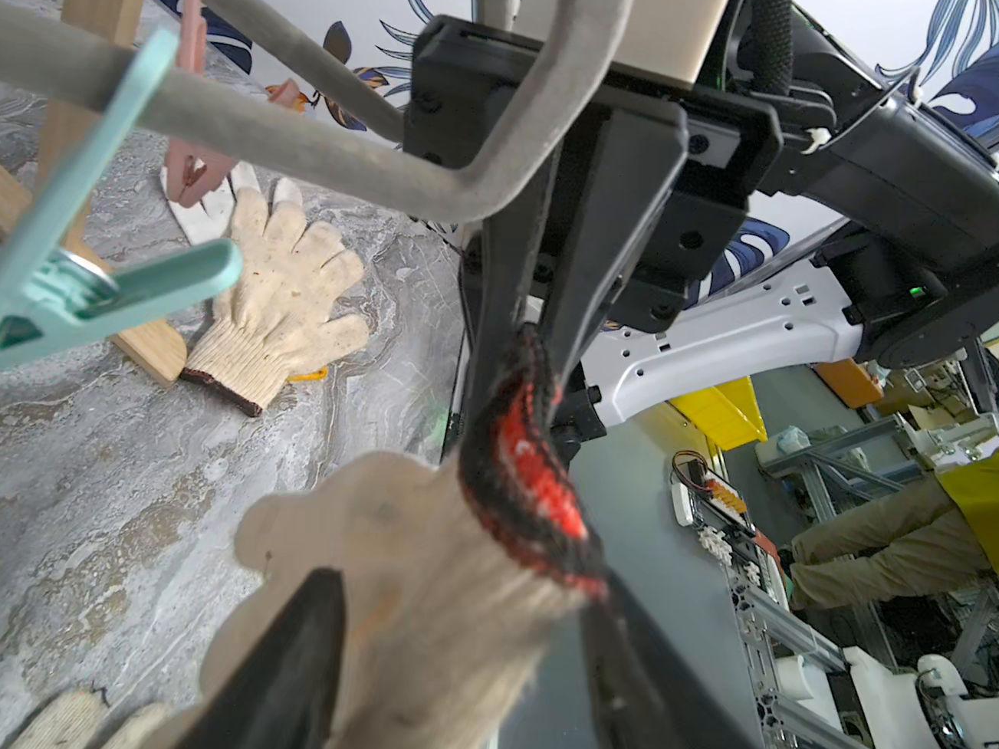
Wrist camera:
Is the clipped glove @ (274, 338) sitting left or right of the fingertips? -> left
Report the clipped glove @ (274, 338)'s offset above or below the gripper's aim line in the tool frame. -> down by 11.9 centimeters
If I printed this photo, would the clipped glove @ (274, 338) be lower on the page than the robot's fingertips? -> no
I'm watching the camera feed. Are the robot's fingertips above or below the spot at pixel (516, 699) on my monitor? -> above
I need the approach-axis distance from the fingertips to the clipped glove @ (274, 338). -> approx. 29.3 centimeters
